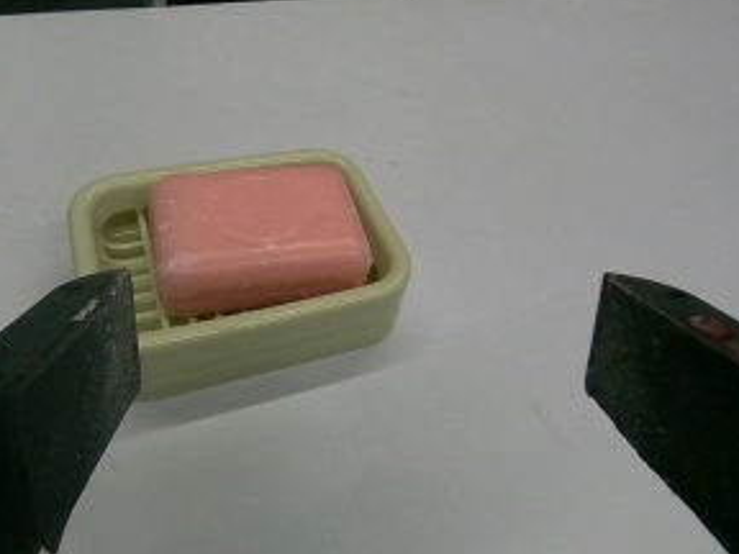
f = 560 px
the soap at (260, 237) depth value = 0.193 m
the surface at (139, 147) / the surface at (627, 391) distance = 0.253 m
pixel of the dish = (370, 311)
distance to the surface at (665, 106) minus distance to the surface at (283, 196) = 0.195 m
